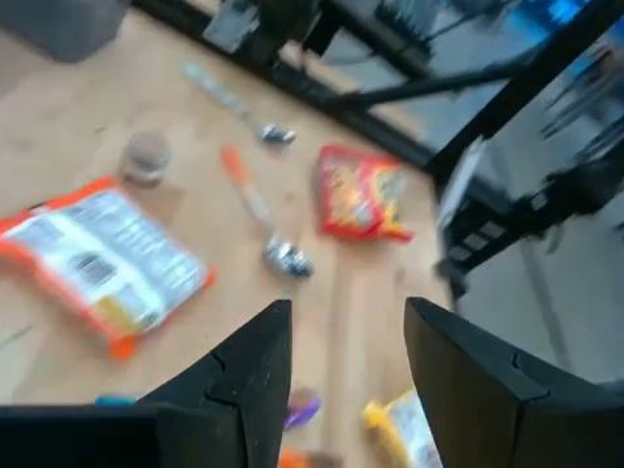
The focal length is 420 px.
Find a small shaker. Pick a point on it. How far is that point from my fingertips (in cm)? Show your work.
Where the fingertips would meet: pixel (345, 312), depth ≈ 11.0 cm
Small shaker: pixel (144, 160), depth ≈ 37.8 cm
Ahead = object depth − fingertip depth = 37.8 − 11.0 = 26.8 cm
Right of the fingertips ≈ -15.5 cm
Down from the fingertips ≈ -8.9 cm
Distance = √(ahead² + right² + down²) = √(26.8² + (-15.5)² + (-8.9)²) = 32.2 cm
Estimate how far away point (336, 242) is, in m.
0.52
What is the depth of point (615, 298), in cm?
298.2
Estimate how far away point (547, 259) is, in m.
2.81
